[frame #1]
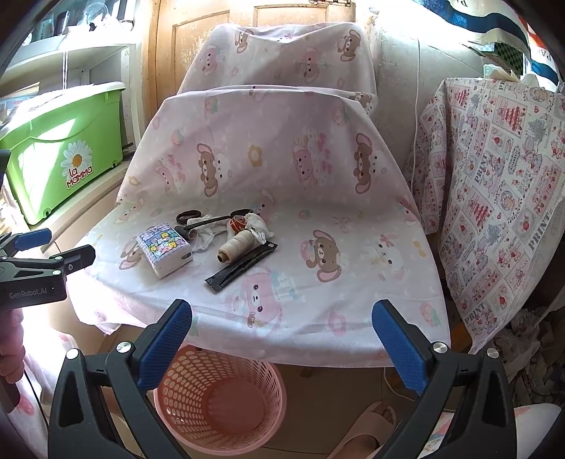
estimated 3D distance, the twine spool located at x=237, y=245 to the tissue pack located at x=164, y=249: 9 centimetres.
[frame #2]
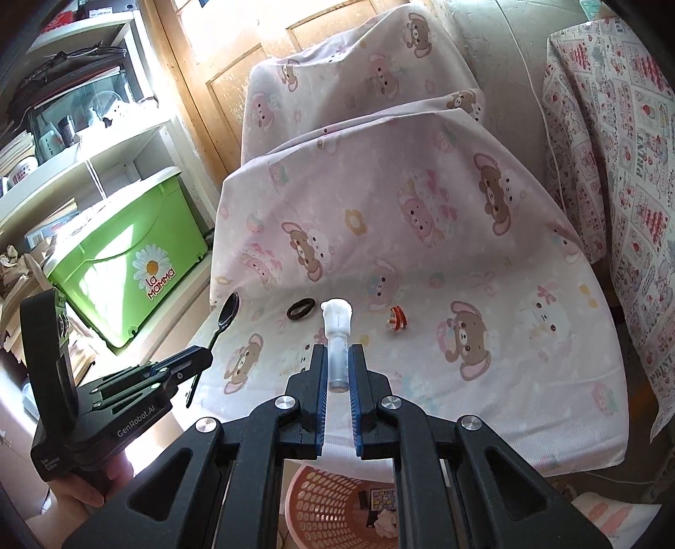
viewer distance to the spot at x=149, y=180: 47 centimetres.
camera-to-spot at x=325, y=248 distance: 35 centimetres.
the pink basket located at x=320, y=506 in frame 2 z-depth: 36 centimetres.
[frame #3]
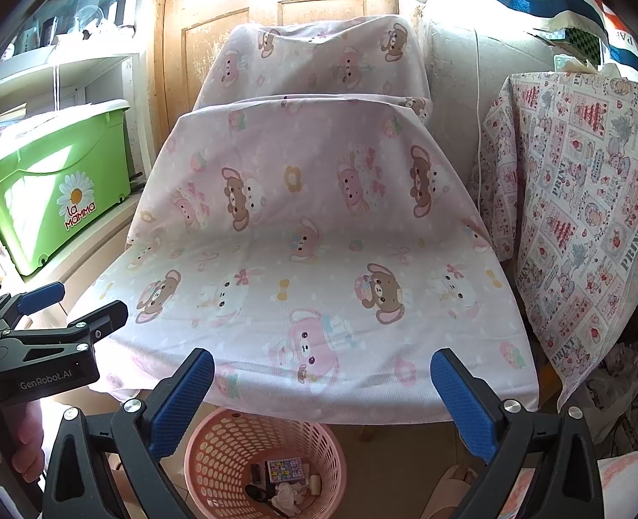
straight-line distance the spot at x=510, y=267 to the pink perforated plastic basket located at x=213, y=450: 63 centimetres.
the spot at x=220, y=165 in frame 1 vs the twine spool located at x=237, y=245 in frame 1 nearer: The twine spool located at x=237, y=245 in frame 1.
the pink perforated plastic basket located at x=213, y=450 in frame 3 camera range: 33 centimetres.
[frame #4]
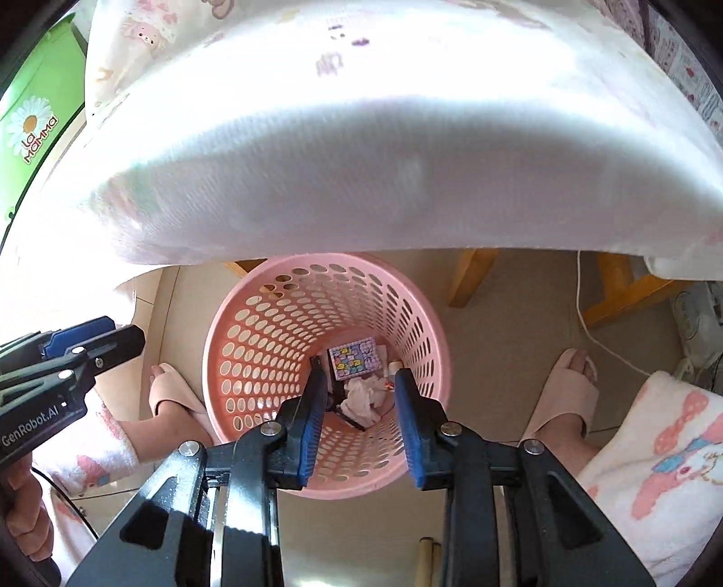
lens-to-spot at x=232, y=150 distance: 5 centimetres.
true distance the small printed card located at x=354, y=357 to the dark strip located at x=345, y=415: 9 centimetres.
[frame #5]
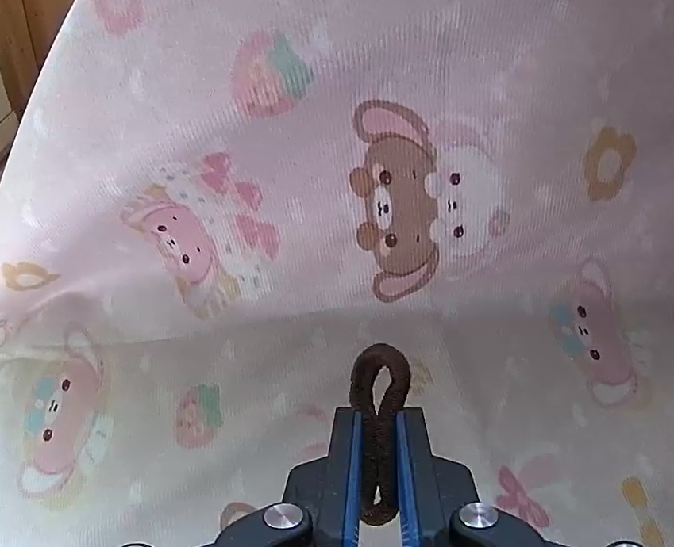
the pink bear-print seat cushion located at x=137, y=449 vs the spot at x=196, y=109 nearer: The spot at x=196, y=109.
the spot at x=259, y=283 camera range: 23 centimetres.
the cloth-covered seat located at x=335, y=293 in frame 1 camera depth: 23 centimetres.
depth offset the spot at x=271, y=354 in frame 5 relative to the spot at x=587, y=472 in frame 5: 5 centimetres.
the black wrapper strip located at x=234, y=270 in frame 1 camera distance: 24 centimetres.
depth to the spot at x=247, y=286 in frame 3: 29 centimetres.
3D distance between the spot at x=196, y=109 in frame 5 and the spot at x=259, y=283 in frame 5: 10 centimetres.
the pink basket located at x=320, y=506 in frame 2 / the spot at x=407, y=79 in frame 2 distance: 79 centimetres.
